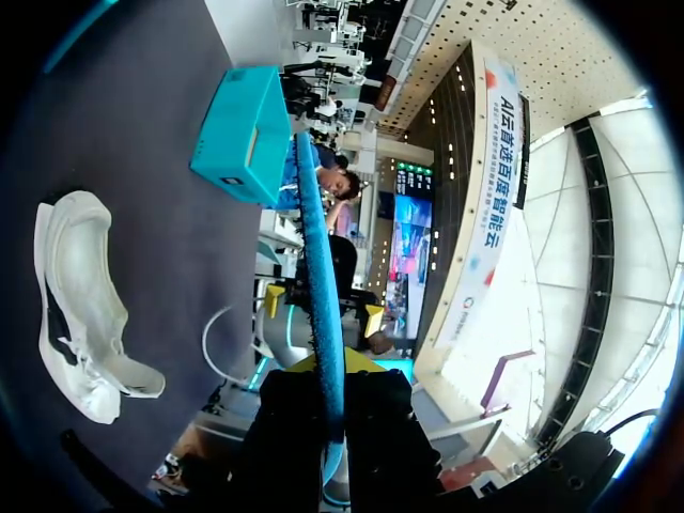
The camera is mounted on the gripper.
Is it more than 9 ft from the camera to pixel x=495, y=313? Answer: yes
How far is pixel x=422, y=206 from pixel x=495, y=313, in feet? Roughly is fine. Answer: 13
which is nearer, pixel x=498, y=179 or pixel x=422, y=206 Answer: pixel x=498, y=179
